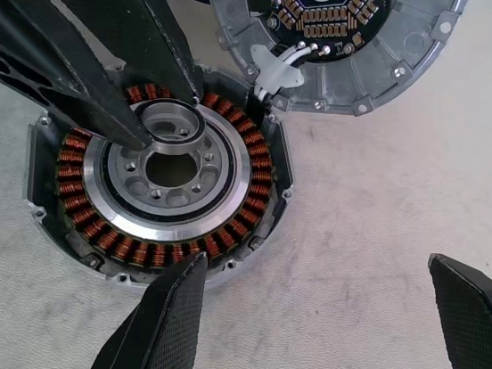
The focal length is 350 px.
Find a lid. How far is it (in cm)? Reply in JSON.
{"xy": [377, 45], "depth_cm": 9.7}
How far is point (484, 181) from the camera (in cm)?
16.4
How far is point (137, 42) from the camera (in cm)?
9.1
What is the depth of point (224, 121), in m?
0.120
